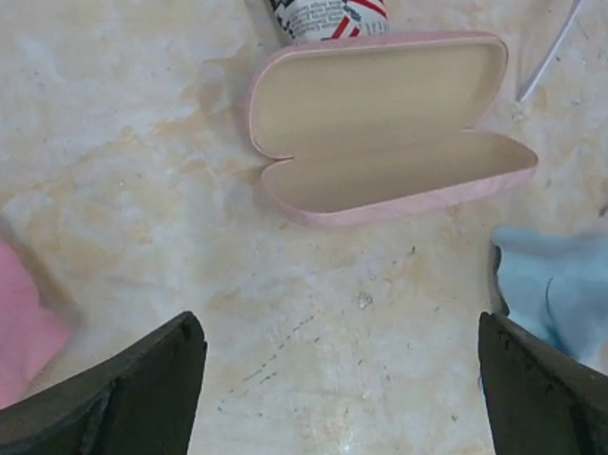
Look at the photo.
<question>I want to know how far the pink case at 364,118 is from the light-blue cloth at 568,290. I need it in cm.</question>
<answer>Around 18.1 cm, point to point.</answer>
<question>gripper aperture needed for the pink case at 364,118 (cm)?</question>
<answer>About 9.0 cm, judging by the image.</answer>
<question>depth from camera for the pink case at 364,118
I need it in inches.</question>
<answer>12.9 in, roughly.</answer>
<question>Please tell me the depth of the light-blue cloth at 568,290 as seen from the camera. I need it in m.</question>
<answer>0.381 m or so.</answer>
